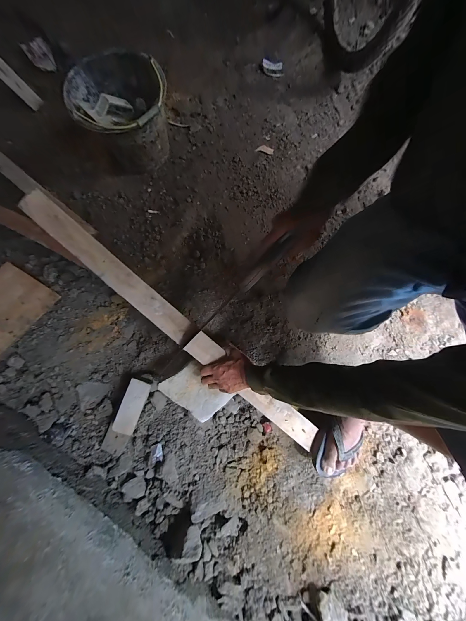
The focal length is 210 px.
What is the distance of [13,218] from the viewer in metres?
0.686

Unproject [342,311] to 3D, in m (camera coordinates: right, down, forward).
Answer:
(0.197, 0.002, 0.386)

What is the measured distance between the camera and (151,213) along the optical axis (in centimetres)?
72.9

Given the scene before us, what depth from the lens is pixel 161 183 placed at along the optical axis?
0.755 meters

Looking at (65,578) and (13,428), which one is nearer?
(65,578)

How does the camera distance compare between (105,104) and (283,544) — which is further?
(105,104)

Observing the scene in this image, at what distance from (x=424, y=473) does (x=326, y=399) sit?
571mm

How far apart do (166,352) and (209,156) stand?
705mm

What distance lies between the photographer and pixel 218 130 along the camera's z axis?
804 millimetres

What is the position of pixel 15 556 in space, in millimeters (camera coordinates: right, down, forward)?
(-356, 402, 350)

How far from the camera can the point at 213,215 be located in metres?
0.729

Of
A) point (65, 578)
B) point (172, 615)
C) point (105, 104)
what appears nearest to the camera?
point (65, 578)

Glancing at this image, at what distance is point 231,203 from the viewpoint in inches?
29.04

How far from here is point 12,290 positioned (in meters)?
0.640

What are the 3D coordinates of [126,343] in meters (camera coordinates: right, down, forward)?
(-0.334, 0.102, 0.670)

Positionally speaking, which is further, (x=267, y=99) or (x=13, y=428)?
(x=267, y=99)

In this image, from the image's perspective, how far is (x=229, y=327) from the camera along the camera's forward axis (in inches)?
25.15

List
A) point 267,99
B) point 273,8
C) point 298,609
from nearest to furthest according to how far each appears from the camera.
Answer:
point 298,609 → point 267,99 → point 273,8

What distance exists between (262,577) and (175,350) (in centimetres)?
59.9

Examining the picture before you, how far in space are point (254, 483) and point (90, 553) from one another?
37.0 cm

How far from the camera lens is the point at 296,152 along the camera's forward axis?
0.786 m

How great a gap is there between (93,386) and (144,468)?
0.904 ft

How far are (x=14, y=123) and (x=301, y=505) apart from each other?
161.4 centimetres
